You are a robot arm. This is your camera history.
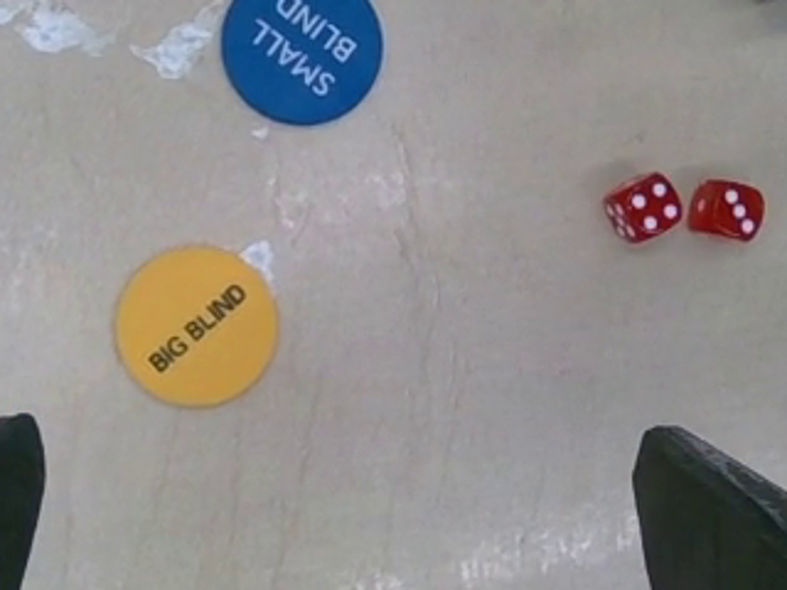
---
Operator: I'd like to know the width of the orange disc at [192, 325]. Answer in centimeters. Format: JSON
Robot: {"estimate_cm": 4.8}
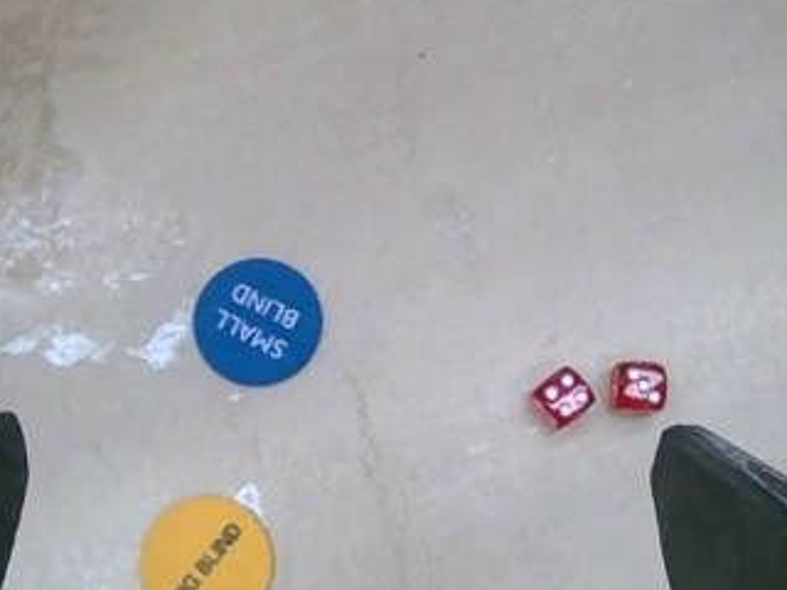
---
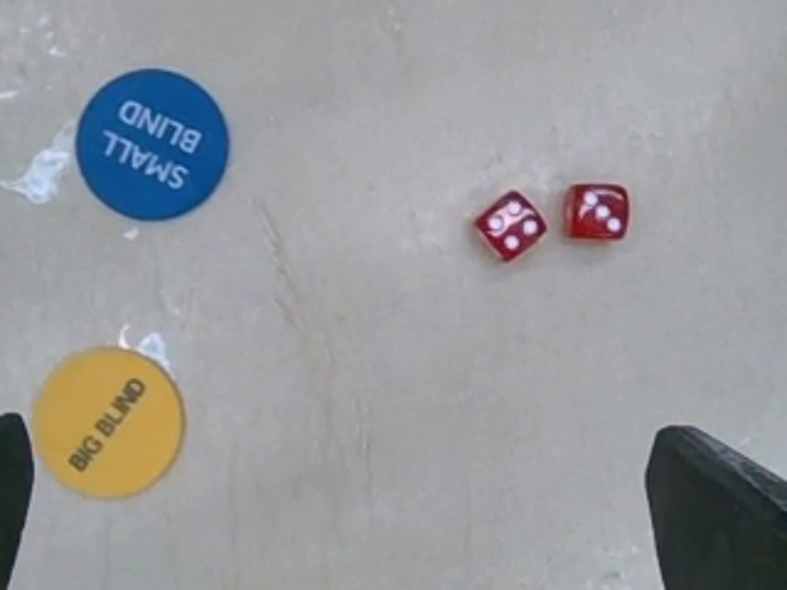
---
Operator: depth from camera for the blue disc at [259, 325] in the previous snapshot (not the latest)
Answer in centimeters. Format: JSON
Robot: {"estimate_cm": 40.5}
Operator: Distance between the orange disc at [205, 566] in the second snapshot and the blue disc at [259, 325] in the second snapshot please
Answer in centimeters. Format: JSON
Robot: {"estimate_cm": 9.0}
